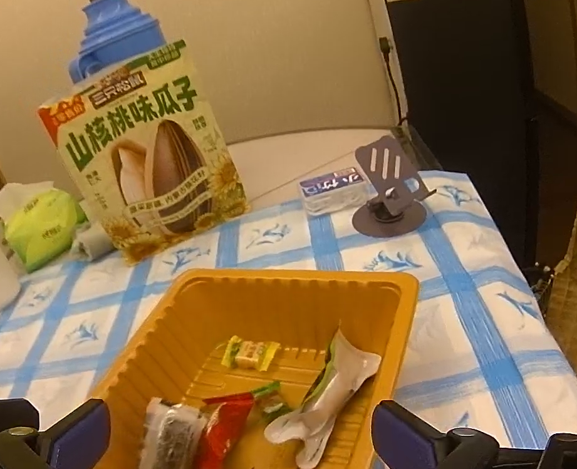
greater camera distance (point (345, 315), point (66, 387)):
point (66, 387)
point (166, 56)/point (314, 84) closer to camera:
point (166, 56)
Euclidean distance point (166, 56) to point (314, 84):
75.2 centimetres
estimated depth of point (487, 409):
29.7 centimetres
depth reading for point (527, 465):
7.7 centimetres
